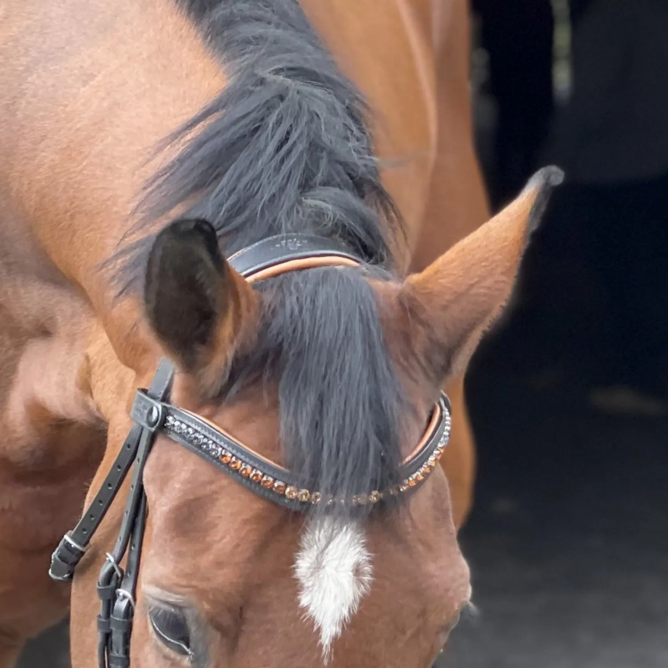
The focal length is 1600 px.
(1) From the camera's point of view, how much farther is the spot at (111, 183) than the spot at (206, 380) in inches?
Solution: ~8.5 inches
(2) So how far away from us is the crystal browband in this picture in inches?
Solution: ~45.3 inches
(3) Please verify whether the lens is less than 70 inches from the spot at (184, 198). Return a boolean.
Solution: true
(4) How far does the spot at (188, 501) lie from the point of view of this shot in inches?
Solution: ~46.1 inches
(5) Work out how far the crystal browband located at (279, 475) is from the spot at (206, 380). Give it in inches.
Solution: ~3.6 inches
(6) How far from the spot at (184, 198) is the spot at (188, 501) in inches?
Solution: ~10.4 inches
